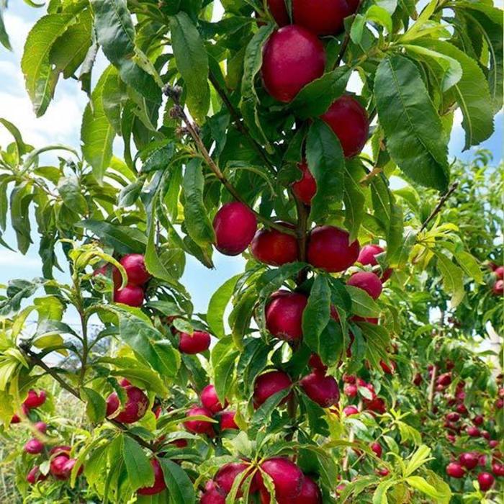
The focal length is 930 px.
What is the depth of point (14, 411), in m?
0.96
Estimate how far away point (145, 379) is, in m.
1.00
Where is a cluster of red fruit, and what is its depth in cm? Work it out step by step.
Position in the image: (133, 279)
Opposite edges: (123, 257), (134, 305)
Size in the image = sqrt((134 - 123)^2 + (305 - 257)^2) = 49 px
True size: about 5.9 cm
Depth = focal length * true size / size in the image = 930 * 5.9 / 49 = 112.0 cm
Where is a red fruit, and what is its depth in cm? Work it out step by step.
Position in the image: (291, 62)
Opposite edges: (275, 98), (306, 29)
Size in the image = sqrt((306 - 275)^2 + (98 - 29)^2) = 76 px
True size: about 6.2 cm
Depth = focal length * true size / size in the image = 930 * 6.2 / 76 = 75.9 cm
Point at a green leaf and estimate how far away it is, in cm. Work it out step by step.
Position in the image: (410, 123)
Opposite edges: (387, 58), (435, 188)
Size in the image = sqrt((435 - 387)^2 + (188 - 58)^2) = 139 px
True size: about 10.4 cm
Depth = focal length * true size / size in the image = 930 * 10.4 / 139 = 69.6 cm
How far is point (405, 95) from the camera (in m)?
0.70
